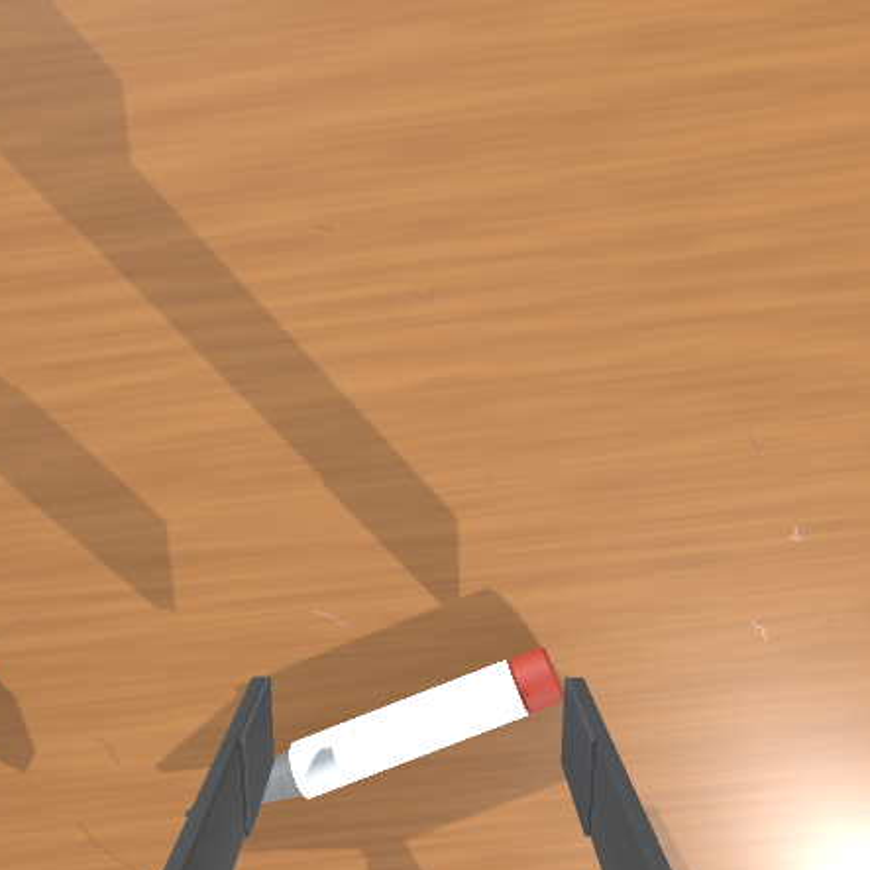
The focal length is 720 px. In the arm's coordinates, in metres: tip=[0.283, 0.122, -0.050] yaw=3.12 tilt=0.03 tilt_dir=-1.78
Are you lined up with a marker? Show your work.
Marker: at (415, 727)
Spot straight below the gripper: (417, 673)
Error right in the image ≈ -0.001 m
Error up in the image ≈ -0.008 m
Image right, in the arm's axes = (cos(yaw), sin(yaw)) = (cos(3.12), sin(3.12)) = (-1.000, 0.022)
Image up, in the arm's axes = (-sin(yaw), cos(yaw)) = (-0.022, -1.000)
Move = error right * image right + error up * image up = -0.001 * (-1.000, 0.022) + (-0.008) * (-0.022, -1.000) = (0.001, 0.008) m
Goal = tip + move = (0.283, 0.122) + (0.001, 0.008) = (0.284, 0.130) m
Length of the move = sqrt(0.001^2 + 0.008^2) = 0.008 m
Lined up (within 0.02 m)? 0.008 < 0.02, so yes
